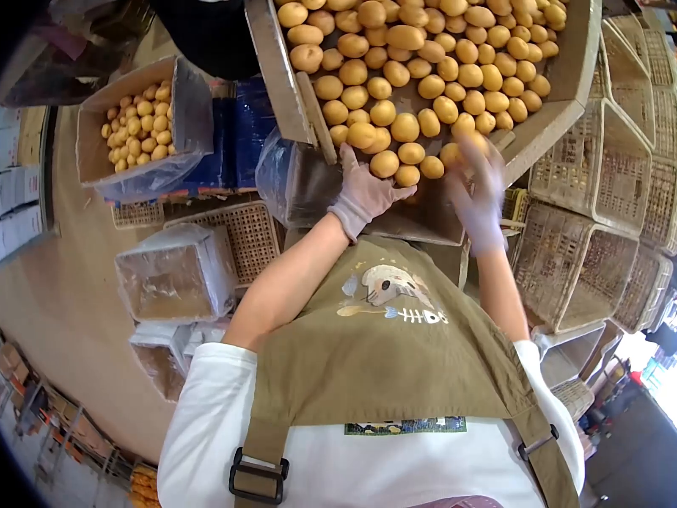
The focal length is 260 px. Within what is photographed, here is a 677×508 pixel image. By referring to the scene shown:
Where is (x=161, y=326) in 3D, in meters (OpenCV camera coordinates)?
(-0.750, 0.300, 0.883)

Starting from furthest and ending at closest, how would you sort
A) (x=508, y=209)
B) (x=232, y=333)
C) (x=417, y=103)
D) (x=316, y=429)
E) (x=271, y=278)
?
(x=508, y=209) → (x=417, y=103) → (x=271, y=278) → (x=232, y=333) → (x=316, y=429)

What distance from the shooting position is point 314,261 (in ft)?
1.190

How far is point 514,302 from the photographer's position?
317mm

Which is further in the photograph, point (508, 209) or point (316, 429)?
point (508, 209)

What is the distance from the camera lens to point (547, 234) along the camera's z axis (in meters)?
0.631

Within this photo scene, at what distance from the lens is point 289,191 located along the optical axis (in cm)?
49.8

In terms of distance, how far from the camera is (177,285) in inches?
35.85

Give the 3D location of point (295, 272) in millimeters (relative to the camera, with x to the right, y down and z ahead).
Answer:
(-58, 24, 348)

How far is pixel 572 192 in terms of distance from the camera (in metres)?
0.490

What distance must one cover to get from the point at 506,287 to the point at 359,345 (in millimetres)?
260

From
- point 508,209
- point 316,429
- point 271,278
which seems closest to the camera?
point 316,429

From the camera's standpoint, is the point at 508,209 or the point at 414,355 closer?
the point at 414,355

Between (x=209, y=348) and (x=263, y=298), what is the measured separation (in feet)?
0.350

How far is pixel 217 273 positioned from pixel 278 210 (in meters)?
0.419

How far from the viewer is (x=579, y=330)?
59.4cm

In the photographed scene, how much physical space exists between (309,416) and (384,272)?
17.0 cm

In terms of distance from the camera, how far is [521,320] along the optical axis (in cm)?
31.5

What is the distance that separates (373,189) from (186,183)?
687 mm

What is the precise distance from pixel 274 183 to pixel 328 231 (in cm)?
24.1

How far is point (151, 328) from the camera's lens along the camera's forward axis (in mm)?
873

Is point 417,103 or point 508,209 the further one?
point 508,209

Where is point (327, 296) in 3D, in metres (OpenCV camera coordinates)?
(-0.015, 0.058, 0.354)
